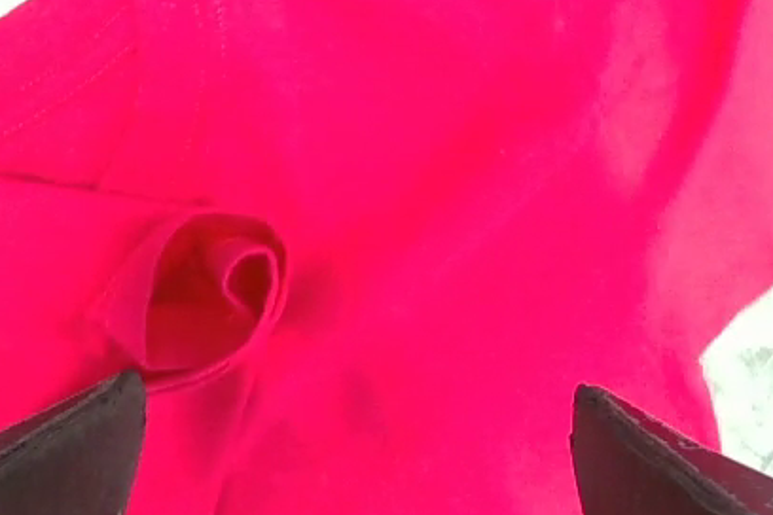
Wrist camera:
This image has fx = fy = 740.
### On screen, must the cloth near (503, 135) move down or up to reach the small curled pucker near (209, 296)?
Down.

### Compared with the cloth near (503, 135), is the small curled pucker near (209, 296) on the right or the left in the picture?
Left.

